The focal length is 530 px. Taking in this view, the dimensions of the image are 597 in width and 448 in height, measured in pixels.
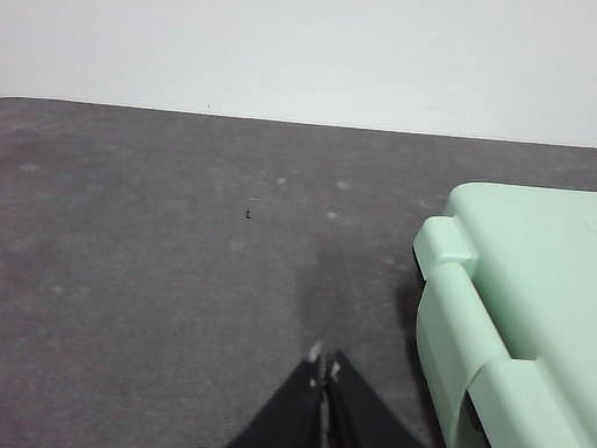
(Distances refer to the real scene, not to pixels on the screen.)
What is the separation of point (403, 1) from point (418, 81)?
0.10 meters

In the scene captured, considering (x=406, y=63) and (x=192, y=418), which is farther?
(x=406, y=63)

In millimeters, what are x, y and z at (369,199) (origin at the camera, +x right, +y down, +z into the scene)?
(69, -24, 515)

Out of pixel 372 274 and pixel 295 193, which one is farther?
pixel 295 193

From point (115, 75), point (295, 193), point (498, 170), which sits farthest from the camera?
point (115, 75)

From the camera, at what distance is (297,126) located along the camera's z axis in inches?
27.34

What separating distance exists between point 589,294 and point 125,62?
23.50 inches

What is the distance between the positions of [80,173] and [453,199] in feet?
1.14

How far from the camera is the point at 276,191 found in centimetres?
51.1

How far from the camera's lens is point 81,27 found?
64.8 cm

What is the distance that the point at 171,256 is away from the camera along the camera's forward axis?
0.39m

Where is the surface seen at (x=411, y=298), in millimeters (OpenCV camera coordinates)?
(81, 53, 374)

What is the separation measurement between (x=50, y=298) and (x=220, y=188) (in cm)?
20.1

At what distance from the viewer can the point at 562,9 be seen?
652 millimetres

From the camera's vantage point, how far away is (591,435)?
0.559 feet

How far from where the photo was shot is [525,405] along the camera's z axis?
0.611 ft

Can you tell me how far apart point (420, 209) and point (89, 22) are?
0.45 meters

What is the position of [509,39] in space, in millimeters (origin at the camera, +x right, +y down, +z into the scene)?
(266, -233, 668)

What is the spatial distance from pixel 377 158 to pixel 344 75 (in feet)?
0.45

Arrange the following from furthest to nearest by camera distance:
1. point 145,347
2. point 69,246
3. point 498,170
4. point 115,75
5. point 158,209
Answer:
point 115,75
point 498,170
point 158,209
point 69,246
point 145,347

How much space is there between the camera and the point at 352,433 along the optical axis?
0.08m

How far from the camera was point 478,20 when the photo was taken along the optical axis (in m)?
0.66
